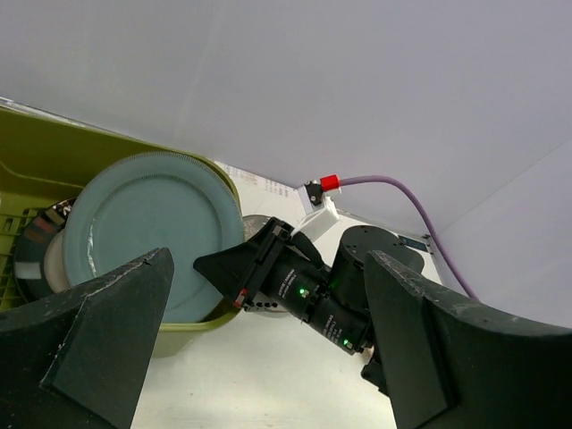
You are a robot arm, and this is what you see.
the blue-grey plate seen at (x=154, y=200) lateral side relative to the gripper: left
